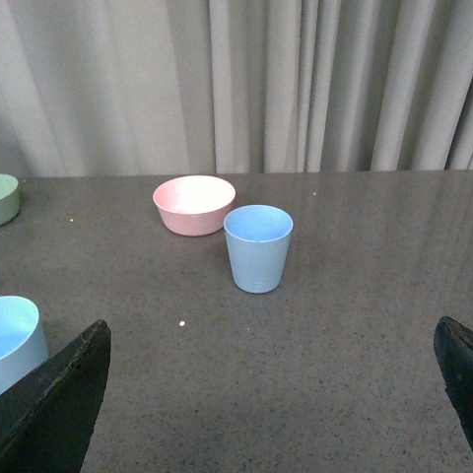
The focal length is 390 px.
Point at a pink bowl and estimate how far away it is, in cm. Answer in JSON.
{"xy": [193, 204], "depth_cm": 61.9}
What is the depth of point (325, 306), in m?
0.43
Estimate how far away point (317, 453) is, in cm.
29.8
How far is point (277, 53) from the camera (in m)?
0.61
